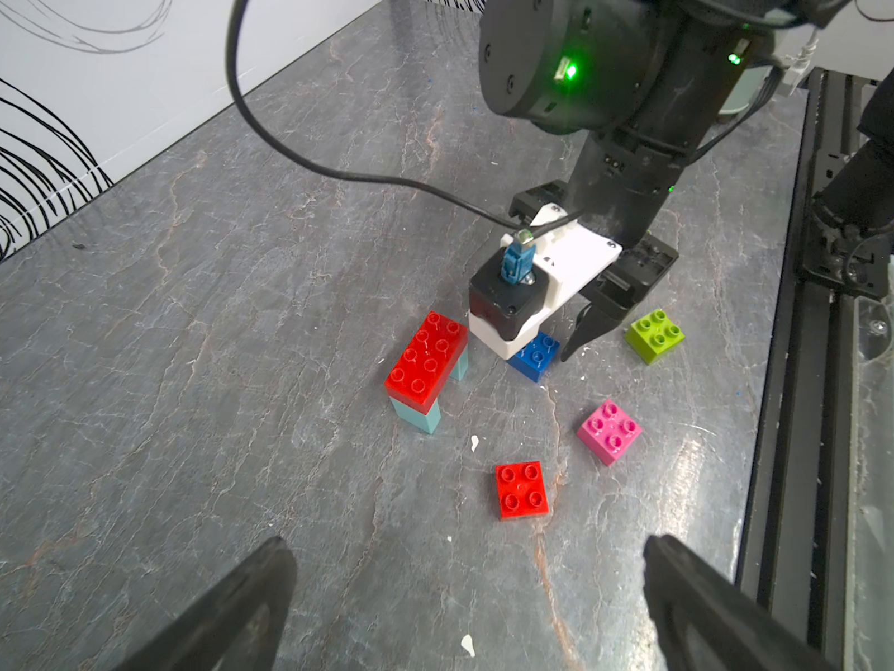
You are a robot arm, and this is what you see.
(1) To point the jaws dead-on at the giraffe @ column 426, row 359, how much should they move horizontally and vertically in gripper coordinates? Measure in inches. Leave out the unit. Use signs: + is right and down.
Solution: [-1.2, +1.7]
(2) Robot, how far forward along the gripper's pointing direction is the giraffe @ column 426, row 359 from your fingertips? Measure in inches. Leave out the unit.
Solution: 6.5
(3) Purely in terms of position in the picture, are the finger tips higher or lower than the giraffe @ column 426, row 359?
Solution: lower
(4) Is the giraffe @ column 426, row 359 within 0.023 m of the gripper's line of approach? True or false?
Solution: false
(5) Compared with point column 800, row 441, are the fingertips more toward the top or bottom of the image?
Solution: bottom
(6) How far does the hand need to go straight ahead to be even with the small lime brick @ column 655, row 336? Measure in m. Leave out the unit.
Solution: 0.212
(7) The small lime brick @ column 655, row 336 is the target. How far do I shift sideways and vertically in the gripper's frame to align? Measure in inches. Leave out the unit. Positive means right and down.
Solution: [+6.0, +1.9]
